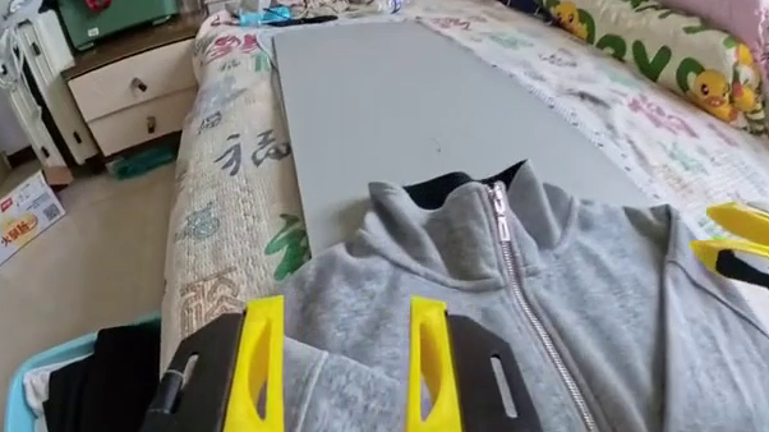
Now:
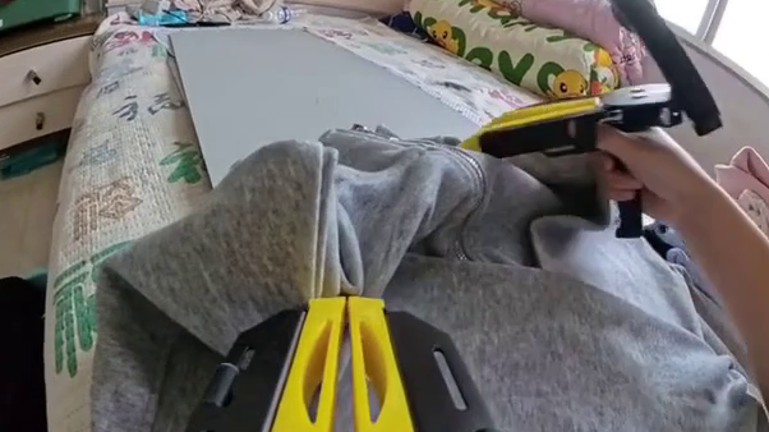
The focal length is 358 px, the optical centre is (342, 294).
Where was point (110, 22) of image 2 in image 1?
[211, 23]
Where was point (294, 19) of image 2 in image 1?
[405, 7]
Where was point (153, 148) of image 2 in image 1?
[258, 219]
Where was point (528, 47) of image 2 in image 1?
[663, 39]
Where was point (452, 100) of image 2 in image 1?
[590, 125]
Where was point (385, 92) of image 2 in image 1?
[514, 122]
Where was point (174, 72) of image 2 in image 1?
[278, 96]
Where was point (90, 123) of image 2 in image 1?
[192, 171]
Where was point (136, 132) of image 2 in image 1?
[239, 194]
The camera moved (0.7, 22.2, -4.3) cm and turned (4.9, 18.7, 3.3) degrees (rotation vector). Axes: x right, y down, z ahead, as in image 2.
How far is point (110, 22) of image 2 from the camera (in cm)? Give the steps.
In image 1: (211, 23)
Lens distortion: too large to triangulate
Estimated depth ~ 151.5 cm
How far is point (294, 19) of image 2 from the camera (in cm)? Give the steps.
In image 1: (405, 7)
Lens distortion: too large to triangulate
Estimated depth ~ 201.3 cm
